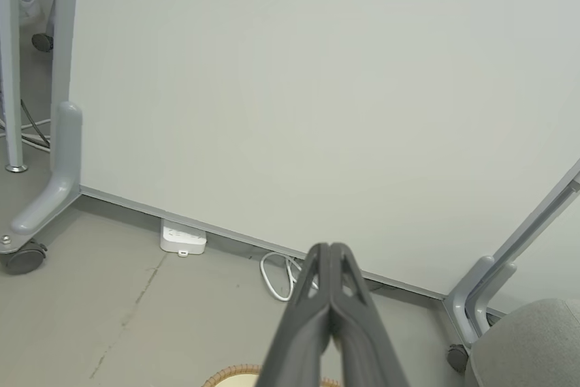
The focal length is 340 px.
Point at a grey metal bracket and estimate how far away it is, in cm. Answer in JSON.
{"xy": [59, 194], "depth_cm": 62.2}
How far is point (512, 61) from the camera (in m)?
0.582
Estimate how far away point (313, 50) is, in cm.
55.3
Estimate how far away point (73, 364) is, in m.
0.484
